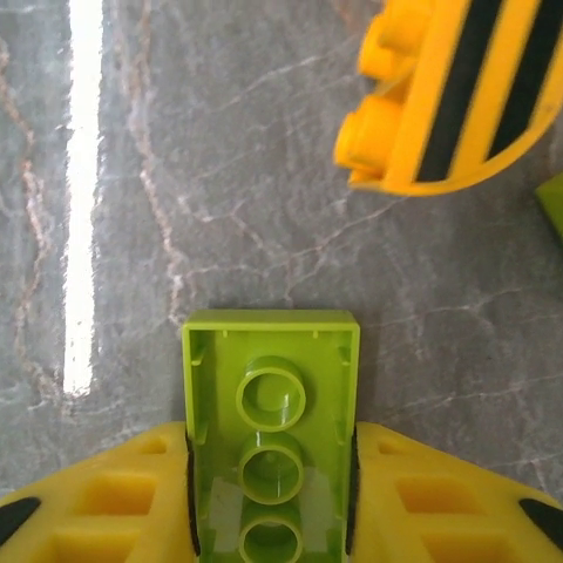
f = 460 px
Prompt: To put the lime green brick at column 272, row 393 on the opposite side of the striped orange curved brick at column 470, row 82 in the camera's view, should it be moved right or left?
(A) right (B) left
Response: A

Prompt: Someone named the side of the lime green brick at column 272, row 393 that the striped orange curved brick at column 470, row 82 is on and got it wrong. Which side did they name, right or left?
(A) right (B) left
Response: B

